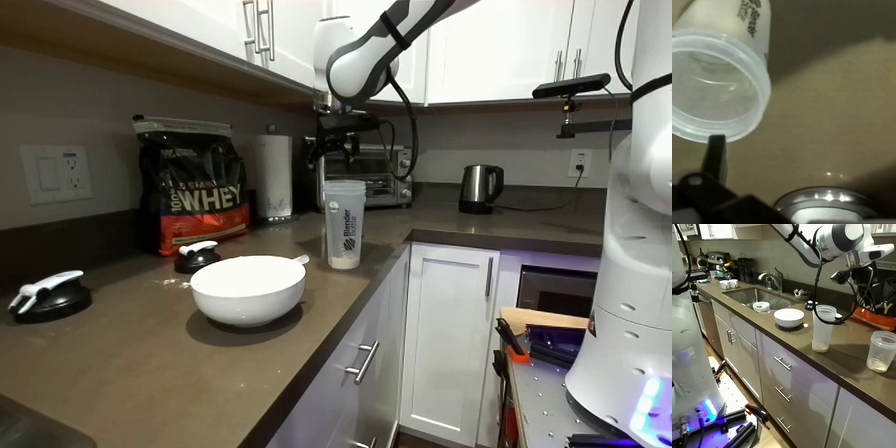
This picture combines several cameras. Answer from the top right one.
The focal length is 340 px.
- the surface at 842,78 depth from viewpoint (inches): 14.7
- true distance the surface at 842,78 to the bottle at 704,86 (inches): 6.5
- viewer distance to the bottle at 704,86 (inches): 10.7
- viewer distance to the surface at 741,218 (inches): 3.5
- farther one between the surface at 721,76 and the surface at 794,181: surface at 794,181
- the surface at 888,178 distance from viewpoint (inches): 19.3
